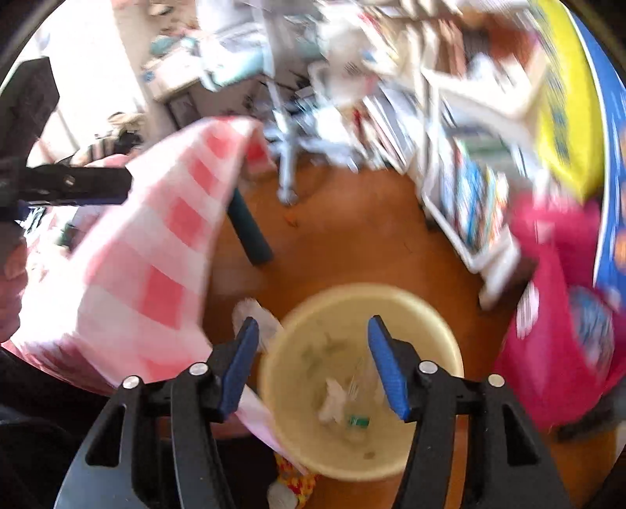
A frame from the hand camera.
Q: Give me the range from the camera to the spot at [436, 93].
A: around 34.8cm
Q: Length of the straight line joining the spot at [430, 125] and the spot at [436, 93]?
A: around 12.3cm
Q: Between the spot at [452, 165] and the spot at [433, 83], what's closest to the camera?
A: the spot at [433, 83]
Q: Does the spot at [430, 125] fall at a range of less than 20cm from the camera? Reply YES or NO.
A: NO
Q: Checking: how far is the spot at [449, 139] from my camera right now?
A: around 40.8cm
